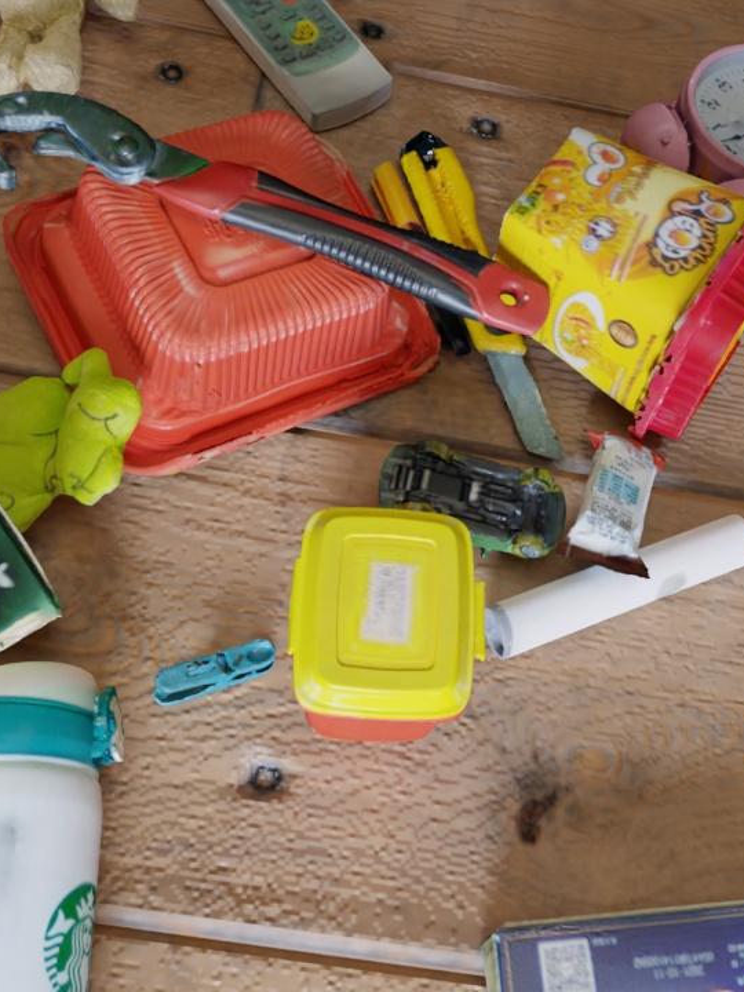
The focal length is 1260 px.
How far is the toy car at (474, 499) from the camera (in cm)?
60.5
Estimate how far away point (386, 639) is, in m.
0.506
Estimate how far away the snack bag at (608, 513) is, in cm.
61.0
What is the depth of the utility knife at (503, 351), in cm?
67.5
